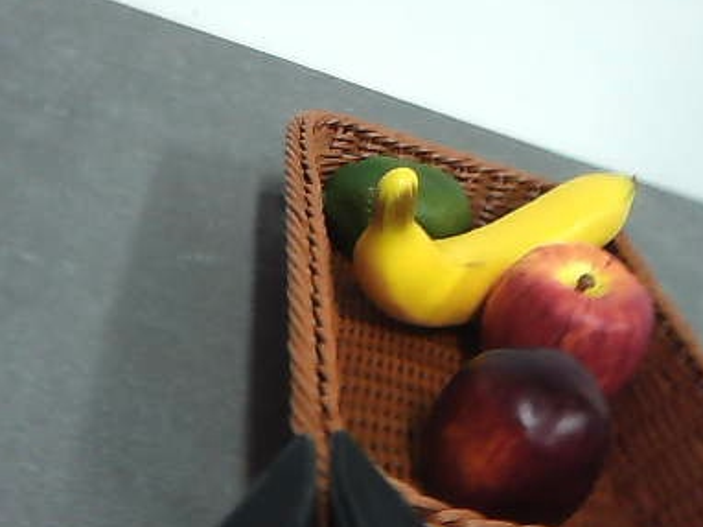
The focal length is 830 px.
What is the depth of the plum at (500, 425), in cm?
27.5
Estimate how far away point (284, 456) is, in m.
0.113
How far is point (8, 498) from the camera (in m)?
0.255
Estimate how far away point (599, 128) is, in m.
0.770
